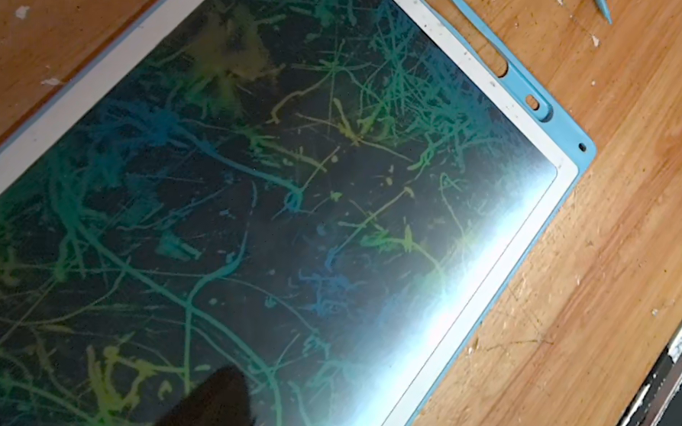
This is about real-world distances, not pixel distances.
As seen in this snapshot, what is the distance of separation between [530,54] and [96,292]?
0.203m

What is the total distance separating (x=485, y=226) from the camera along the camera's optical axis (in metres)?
0.247

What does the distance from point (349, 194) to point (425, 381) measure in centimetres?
8.9

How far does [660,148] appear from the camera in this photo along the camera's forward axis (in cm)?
25.5

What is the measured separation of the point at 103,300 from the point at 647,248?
25.2 centimetres

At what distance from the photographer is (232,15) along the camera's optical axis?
22.2 centimetres

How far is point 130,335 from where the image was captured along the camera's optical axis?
0.783ft

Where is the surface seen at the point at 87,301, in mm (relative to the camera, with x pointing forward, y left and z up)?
(236, 87, -27)

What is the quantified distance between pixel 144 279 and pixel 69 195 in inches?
1.54

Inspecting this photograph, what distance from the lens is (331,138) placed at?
0.234m

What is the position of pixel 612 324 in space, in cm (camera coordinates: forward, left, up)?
(26.6, -14.6, -5.9)

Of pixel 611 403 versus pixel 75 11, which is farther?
pixel 611 403

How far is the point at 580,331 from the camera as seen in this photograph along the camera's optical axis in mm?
265

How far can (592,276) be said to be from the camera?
0.857ft

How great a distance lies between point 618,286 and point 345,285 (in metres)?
0.147

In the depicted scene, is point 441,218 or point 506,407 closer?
point 441,218

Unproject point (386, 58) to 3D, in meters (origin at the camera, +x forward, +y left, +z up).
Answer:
(0.230, -0.020, 0.065)

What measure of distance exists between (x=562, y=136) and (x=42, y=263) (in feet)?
0.713

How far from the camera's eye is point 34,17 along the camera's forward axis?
0.722 feet

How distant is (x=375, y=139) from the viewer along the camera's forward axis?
0.773 feet

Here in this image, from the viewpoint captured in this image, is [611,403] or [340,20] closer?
[340,20]
